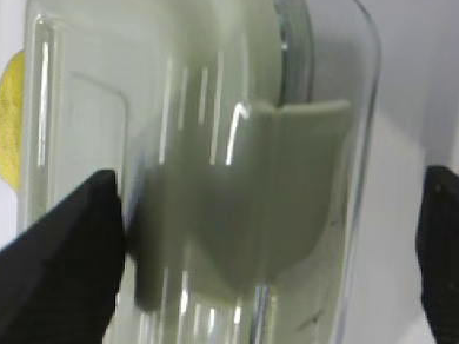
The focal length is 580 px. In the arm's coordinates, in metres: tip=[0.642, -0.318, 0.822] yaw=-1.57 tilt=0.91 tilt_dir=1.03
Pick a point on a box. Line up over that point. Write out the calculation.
Box: pixel (191, 121)
Spot straight below the gripper: (268, 208)
Gap right in the image ≈ 0.005 m (as if seen from straight overhead; perspective puts the point's pixel left of the landing spot)
Gap up in the image ≈ 0.019 m
Image right, in the arm's axes = (cos(yaw), sin(yaw)) = (cos(-1.57), sin(-1.57)) = (0.001, -1.000)
Image up, in the arm's axes = (-sin(yaw), cos(yaw)) = (1.000, 0.001)
Move = gap right · image right + gap up · image up = 0.005 · (0.001, -1.000) + 0.019 · (1.000, 0.001) = (0.019, -0.005) m
Target = tip + move = (0.642, -0.318) + (0.019, -0.005) = (0.661, -0.323) m
Length of the move = √(0.019² + (-0.005)²) = 0.01965 m
Already lined up (within 0.02 m)? 0.01965 < 0.02, so yes
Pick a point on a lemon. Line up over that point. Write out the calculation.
Lemon: pixel (8, 121)
Spot straight below the gripper: (268, 208)
Gap right in the image ≈ -0.152 m
Gap up in the image ≈ 0.010 m
Image right, in the arm's axes = (cos(yaw), sin(yaw)) = (cos(-1.57), sin(-1.57)) = (0.001, -1.000)
Image up, in the arm's axes = (-sin(yaw), cos(yaw)) = (1.000, 0.001)
Move = gap right · image right + gap up · image up = -0.152 · (0.001, -1.000) + 0.010 · (1.000, 0.001) = (0.010, 0.152) m
Target = tip + move = (0.642, -0.318) + (0.010, 0.152) = (0.652, -0.166) m
Length of the move = √(0.010² + 0.152²) = 0.152 m
Already lined up (within 0.02 m)? 0.152 ≥ 0.02, so no
